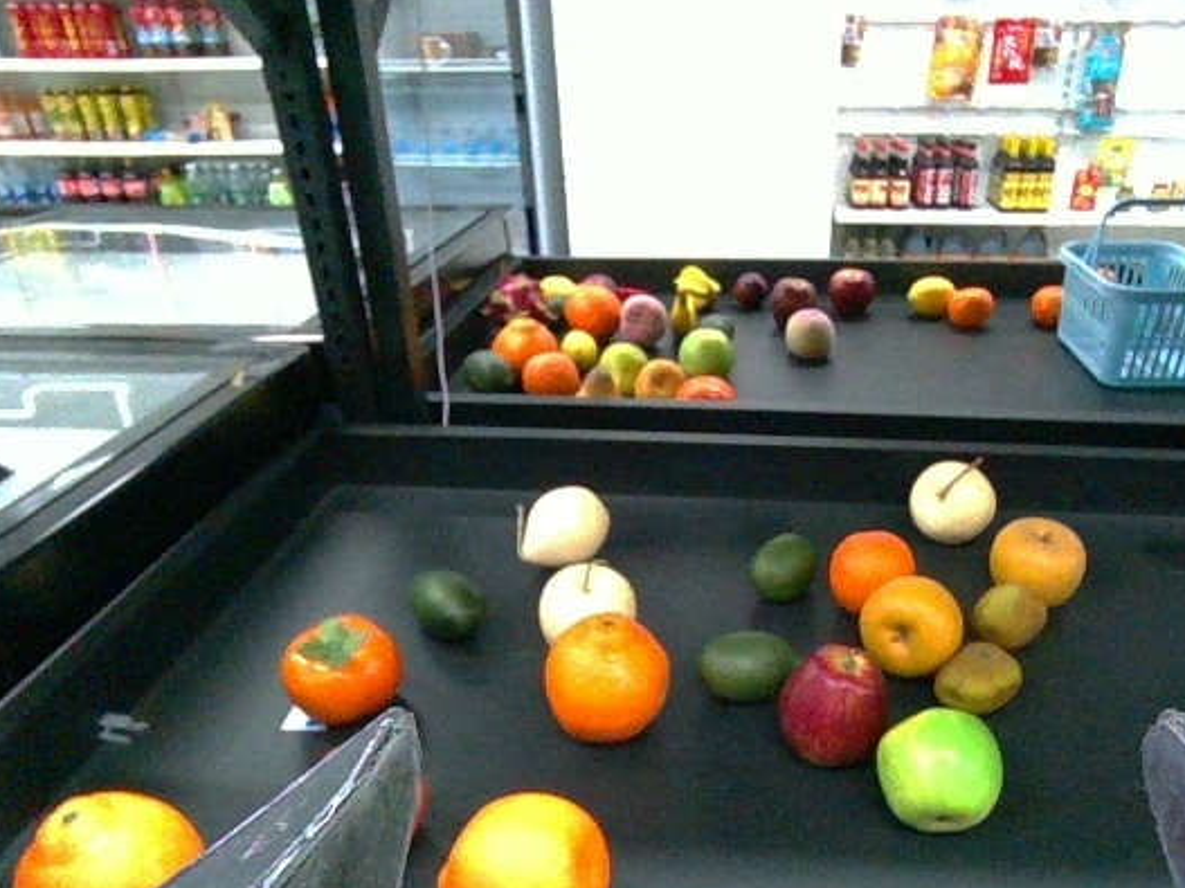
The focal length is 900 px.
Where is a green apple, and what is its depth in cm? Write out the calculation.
Pixel: (938, 760)
Edge pixels: (878, 769), (1001, 769)
Span in pixels = 1001 - 878 = 123 px
Physical span ≈ 8.2 cm
Depth = focal length · physical span / span in pixels = 900 · 8.2 / 123 = 60.0 cm
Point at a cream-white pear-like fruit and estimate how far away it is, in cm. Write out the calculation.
Pixel: (563, 529)
Edge pixels: (520, 526), (608, 526)
Span in pixels = 608 - 520 = 88 px
Physical span ≈ 8.8 cm
Depth = focal length · physical span / span in pixels = 900 · 8.8 / 88 = 90.0 cm
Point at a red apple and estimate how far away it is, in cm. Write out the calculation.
Pixel: (833, 702)
Edge pixels: (834, 644), (834, 765)
Span in pixels = 765 - 644 = 121 px
Physical span ≈ 8.9 cm
Depth = focal length · physical span / span in pixels = 900 · 8.9 / 121 = 66.2 cm
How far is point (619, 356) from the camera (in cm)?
132.3
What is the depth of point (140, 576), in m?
0.760
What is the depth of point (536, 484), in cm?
105.9
